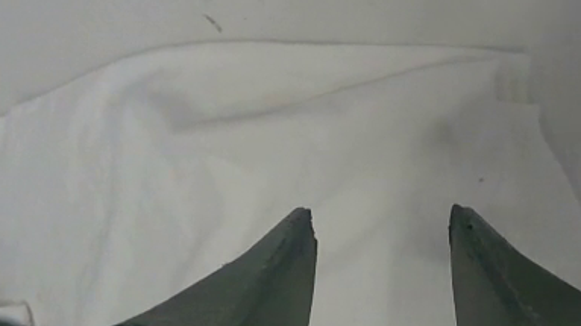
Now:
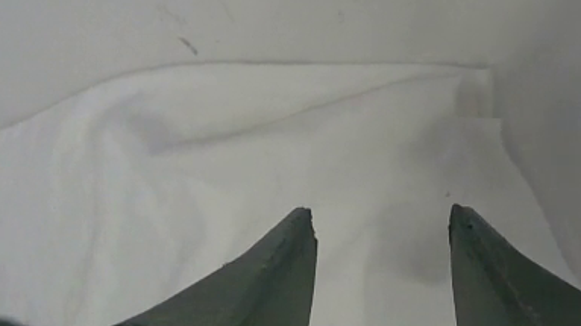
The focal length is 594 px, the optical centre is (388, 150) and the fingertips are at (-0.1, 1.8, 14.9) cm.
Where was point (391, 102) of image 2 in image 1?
[424, 85]
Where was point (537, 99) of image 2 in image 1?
[575, 85]
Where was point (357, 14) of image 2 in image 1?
out of view
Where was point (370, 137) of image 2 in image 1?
[402, 120]
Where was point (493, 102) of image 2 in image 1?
[529, 87]
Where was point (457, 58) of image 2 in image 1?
[489, 42]
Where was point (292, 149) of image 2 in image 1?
[319, 131]
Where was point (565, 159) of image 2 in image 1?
out of view
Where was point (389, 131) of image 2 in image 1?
[421, 114]
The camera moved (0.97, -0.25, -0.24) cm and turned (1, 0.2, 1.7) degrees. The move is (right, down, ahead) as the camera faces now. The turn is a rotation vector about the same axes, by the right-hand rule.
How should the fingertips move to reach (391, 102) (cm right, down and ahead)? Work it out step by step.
Match in image 1: (424, 85)
Lens distortion: small
Without the rotation = (424, 85) rotated by (-1, -0.2, -1.7) degrees = (420, 94)
Disparity in x = 420 - 391 = 29 px
Pixels from centre = 420 - 388 = 32 px
Depth = (focal length * move right - pixels from centre * move ahead) / disparity = (594 * 0.97 - 32 * (-0.24)) / 29 = (576.18 - (-7.68)) / 29 = 583.86 / 29 = 20.1 cm
Right of the camera = (x - centre x) * depth / focal length = (391 - 388) * 20.1 / 594 = 0.1 cm
Down from the camera = (y - centre y) * depth / focal length = (102 - 150) * 20.1 / 594 = -1.6 cm
Offset = (right, down, depth) - fingertips = (0.1, -1.6, 20.1) - (-0.1, 1.8, 14.9) = (0.2, -3.4, 5.2) cm
Would the fingertips close on that exact spot? no
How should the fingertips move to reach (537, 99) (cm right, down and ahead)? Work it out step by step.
Match in image 1: (575, 85)
Lens distortion: small
Without the rotation = (575, 85) rotated by (-1, -0.2, -1.7) degrees = (571, 90)
Disparity in x = 571 - 537 = 34 px
Pixels from centre = 571 - 388 = 183 px
Depth = (focal length * move right - pixels from centre * move ahead) / disparity = (594 * 0.97 - 183 * (-0.24)) / 34 = (576.18 - (-43.92)) / 34 = 620.1 / 34 = 18.2 cm
Right of the camera = (x - centre x) * depth / focal length = (537 - 388) * 18.2 / 594 = 4.6 cm
Down from the camera = (y - centre y) * depth / focal length = (99 - 150) * 18.2 / 594 = -1.6 cm
Offset = (right, down, depth) - fingertips = (4.6, -1.6, 18.2) - (-0.1, 1.8, 14.9) = (4.7, -3.4, 3.3) cm
Would the fingertips close on that exact spot? no
